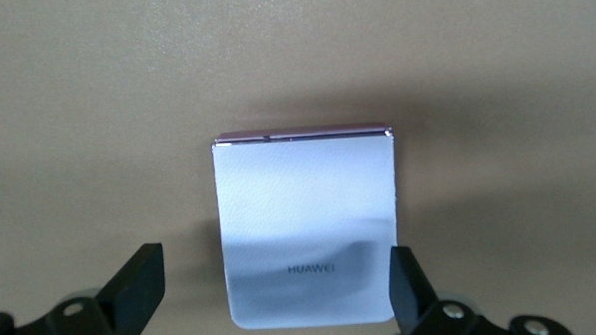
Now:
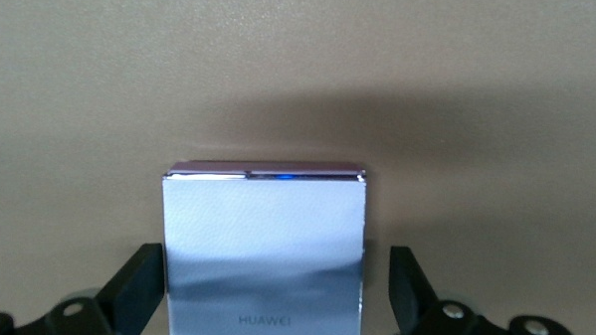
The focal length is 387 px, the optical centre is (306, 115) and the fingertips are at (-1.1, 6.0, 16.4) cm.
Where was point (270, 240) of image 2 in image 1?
[311, 194]
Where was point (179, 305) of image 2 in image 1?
[234, 268]
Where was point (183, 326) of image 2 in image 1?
[239, 288]
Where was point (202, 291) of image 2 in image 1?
[252, 254]
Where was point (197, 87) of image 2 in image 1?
[237, 67]
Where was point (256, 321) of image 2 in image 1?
[303, 269]
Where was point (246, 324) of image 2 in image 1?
[294, 273]
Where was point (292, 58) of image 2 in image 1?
[318, 33]
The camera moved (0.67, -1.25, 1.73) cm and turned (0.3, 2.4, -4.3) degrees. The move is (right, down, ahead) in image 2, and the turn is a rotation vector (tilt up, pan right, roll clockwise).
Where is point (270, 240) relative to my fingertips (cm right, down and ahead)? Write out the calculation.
Match in image 1: (311, 194)
Lens distortion: small
Corrected for the turn = (311, 194) rotated by (-0.3, -2.4, 4.3) degrees = (289, 196)
Parallax in y = 196 − 240 = -44 px
Pixels from centre = 196 − 115 = 81 px
Depth = (focal length × move down − pixels from centre × move ahead) / parallax = (387 × (-1.25) − 81 × 1.73) / (-44) = (-483.75 − 140.13) / (-44) = -623.88 / (-44) = 14.2 cm
Right of the camera = (x − centre x) × depth / focal length = (270 − 306) × 14.2 / 387 = -1.3 cm
Down from the camera = (y − centre y) × depth / focal length = (240 − 115) × 14.2 / 387 = 4.6 cm
From the fingertips = (right, down, depth) − fingertips = (-1.3, 4.6, 14.2) − (-1.1, 6.0, 16.4) = (-0.2, -1.4, -2.2) cm
Is that point where the fingertips would close? maybe
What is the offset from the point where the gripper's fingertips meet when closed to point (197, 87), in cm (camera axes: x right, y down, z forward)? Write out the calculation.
Match in image 1: (237, 67)
Lens distortion: small
Corrected for the turn = (237, 67) rotated by (-0.3, -2.4, 4.3) degrees = (224, 63)
Parallax in x = 224 − 197 = 27 px
Pixels from centre = 224 − 306 = -82 px
Depth = (focal length × move right − pixels from centre × move ahead) / parallax = (387 × 0.67 − (-82) × 1.73) / 27 = (259.29 − (-141.86)) / 27 = 401.15 / 27 = 14.9 cm
Right of the camera = (x − centre x) × depth / focal length = (197 − 306) × 14.9 / 387 = -4.2 cm
Down from the camera = (y − centre y) × depth / focal length = (87 − 115) × 14.9 / 387 = -1.1 cm
From the fingertips = (right, down, depth) − fingertips = (-4.2, -1.1, 14.9) − (-1.1, 6.0, 16.4) = (-3.1, -7.1, -1.5) cm
Is that point where the fingertips would close? no
